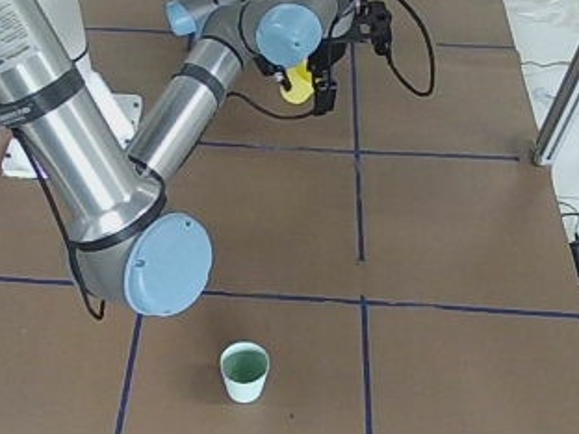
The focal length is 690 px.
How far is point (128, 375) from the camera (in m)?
1.153
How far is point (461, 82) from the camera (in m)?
1.619
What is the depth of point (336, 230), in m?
1.344
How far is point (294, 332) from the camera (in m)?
1.201
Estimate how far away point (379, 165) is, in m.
1.449
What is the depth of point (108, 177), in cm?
71.4
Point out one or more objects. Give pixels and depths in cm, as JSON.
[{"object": "green plastic cup", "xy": [244, 364], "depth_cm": 112.5}]
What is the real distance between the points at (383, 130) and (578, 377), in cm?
67.5
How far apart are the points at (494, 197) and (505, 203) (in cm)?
2.5
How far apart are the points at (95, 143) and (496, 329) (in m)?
0.818
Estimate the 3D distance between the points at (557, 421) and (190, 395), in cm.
59.5
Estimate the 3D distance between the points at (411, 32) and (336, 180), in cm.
58.1
